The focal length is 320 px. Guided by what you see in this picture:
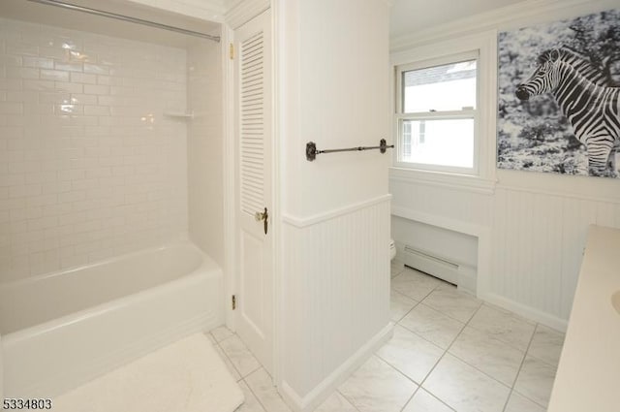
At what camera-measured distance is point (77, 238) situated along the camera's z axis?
7.58 feet

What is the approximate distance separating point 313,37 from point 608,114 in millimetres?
1792

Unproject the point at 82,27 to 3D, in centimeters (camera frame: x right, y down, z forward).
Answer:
(-151, -119, 210)

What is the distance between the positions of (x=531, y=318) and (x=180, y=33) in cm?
313

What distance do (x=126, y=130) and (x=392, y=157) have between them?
7.79 feet

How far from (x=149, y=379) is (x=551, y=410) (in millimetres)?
1871

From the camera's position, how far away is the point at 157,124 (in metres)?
2.56

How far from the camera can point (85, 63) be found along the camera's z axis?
220cm

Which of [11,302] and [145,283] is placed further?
[145,283]

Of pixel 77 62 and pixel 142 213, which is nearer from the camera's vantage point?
pixel 77 62

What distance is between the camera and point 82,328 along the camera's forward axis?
169 centimetres

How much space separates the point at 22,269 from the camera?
6.91 feet

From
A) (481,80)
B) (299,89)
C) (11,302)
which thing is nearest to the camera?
(299,89)

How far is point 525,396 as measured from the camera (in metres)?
1.63

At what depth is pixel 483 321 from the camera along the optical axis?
2295 mm

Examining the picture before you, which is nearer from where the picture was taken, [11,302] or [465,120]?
[11,302]

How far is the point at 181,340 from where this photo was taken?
2.09 metres

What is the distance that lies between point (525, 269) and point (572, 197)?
1.94 ft

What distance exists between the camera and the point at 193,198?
2680mm

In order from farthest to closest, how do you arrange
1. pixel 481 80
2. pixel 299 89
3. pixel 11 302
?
pixel 481 80, pixel 11 302, pixel 299 89

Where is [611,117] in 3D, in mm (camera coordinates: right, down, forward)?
(1756, -513, 1834)

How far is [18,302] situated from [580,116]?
3.74 m

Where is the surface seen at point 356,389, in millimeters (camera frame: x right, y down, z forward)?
(256, 997, 1716)
